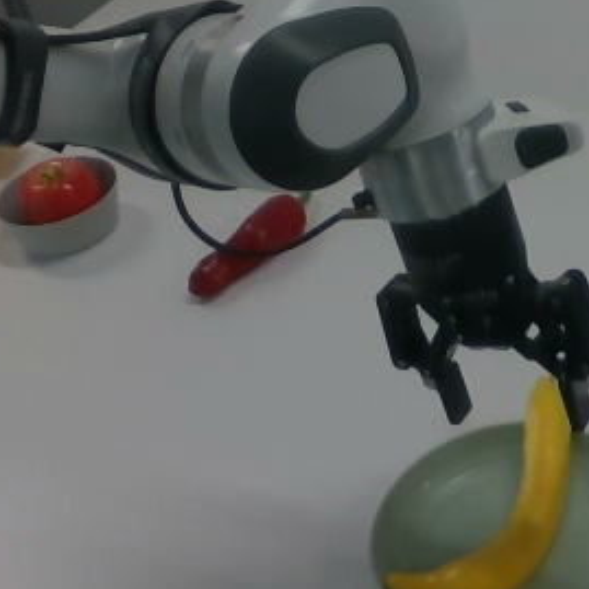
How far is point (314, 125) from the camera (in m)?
0.659
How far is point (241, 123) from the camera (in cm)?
65.2
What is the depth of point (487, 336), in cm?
81.6
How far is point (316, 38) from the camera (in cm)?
66.2
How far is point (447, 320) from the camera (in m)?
0.814
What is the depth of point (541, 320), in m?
0.821
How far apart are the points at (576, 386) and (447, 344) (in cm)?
8.4
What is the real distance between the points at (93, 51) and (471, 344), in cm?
29.0
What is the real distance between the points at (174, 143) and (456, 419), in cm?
28.7
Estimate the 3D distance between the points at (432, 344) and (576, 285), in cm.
10.8
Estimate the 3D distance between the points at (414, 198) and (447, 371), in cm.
16.4
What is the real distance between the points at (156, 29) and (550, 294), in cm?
27.3
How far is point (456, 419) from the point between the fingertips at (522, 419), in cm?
4.5
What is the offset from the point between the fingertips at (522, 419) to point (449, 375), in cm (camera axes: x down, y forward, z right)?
-2.6, 1.2, -4.6
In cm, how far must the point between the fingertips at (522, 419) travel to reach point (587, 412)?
5.6
